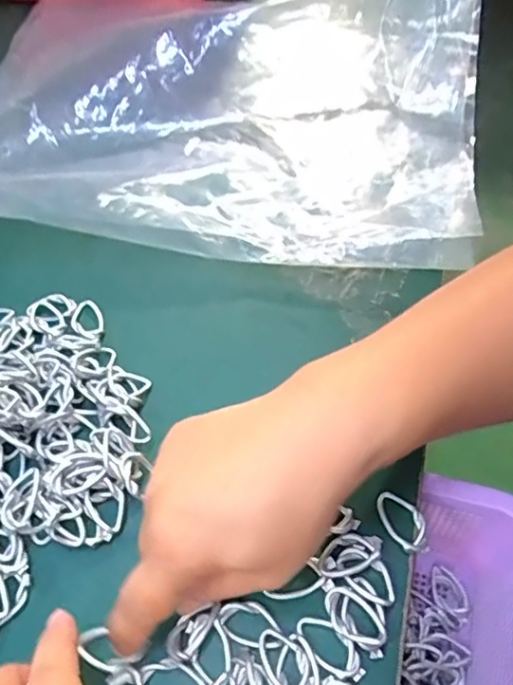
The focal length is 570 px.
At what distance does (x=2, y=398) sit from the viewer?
30.3 cm

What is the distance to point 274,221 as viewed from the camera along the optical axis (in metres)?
0.40

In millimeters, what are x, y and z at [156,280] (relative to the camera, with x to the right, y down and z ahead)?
(-65, -39, 375)

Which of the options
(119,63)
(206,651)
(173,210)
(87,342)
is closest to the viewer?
(206,651)

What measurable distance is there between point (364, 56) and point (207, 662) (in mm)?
455

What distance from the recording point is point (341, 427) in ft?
0.70

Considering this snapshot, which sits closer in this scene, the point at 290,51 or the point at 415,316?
the point at 415,316

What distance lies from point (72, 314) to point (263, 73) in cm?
26.5

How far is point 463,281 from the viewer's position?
0.28 metres

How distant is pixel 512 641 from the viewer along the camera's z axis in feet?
0.96

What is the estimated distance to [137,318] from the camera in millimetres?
360

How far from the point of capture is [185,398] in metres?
0.32

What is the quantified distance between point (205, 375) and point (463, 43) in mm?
341

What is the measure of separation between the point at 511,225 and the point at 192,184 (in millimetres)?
1069

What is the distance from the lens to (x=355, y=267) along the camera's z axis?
37.1 cm

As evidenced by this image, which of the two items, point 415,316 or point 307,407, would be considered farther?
point 415,316

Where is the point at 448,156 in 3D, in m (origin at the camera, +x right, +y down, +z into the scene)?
(0.132, -0.128, 0.426)

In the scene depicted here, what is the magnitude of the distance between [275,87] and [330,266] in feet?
0.60

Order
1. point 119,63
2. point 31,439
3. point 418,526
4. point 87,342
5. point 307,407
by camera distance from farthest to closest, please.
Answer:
point 119,63 → point 87,342 → point 31,439 → point 418,526 → point 307,407

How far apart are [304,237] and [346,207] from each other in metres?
0.04

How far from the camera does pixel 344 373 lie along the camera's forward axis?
0.24 m

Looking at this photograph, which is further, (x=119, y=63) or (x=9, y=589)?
(x=119, y=63)

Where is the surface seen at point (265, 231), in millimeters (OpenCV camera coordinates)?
(5, -72, 388)
